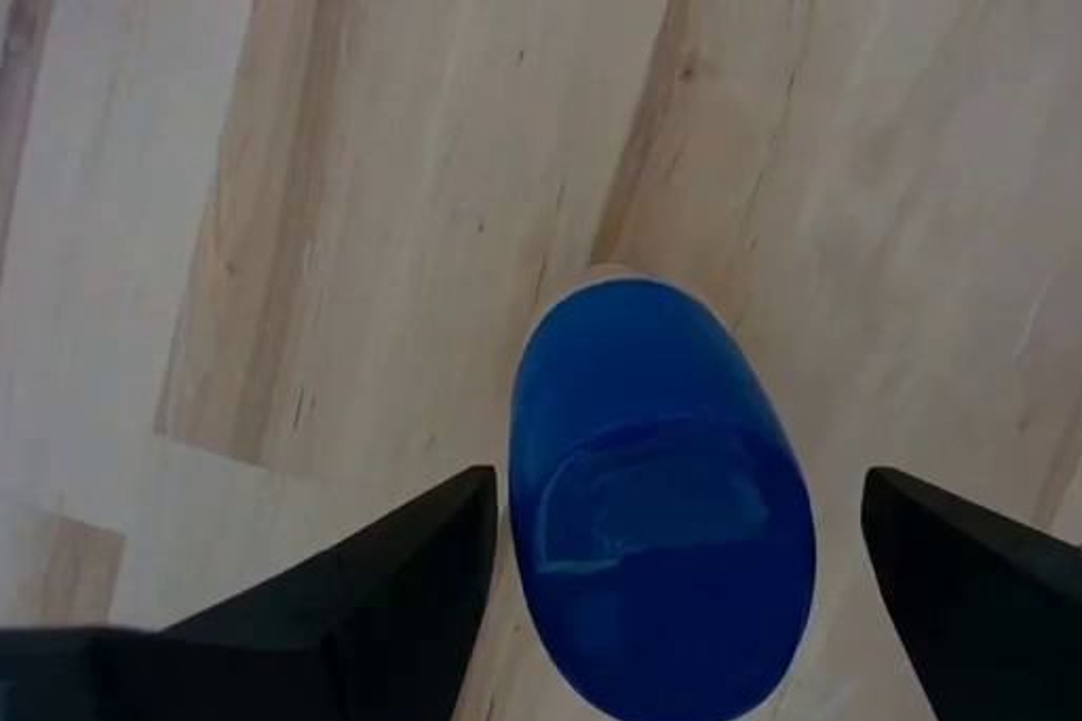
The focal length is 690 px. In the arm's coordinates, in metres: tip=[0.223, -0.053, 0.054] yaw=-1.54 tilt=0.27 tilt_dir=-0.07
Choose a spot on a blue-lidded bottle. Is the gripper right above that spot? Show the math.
Blue-lidded bottle: pixel (659, 536)
Where the gripper would land: (691, 505)
Offset right in the picture ≈ -0.007 m
Offset up in the picture ≈ 0.003 m
Picture right, in the arm's axes = (cos(yaw), sin(yaw)) = (cos(-1.54), sin(-1.54)) = (0.031, -1.000)
Picture up, in the arm's axes = (-sin(yaw), cos(yaw)) = (1.000, 0.031)
Move = offset right × picture right + offset up × picture up = -0.007 × (0.031, -1.000) + 0.003 × (1.000, 0.031) = (0.003, 0.007) m
Target = tip + move = (0.223, -0.053) + (0.003, 0.007) = (0.226, -0.046) m
Distance to move = √(0.003² + 0.007²) = 0.008 m
Lined up (within 0.02 m)? 0.008 < 0.02, so yes
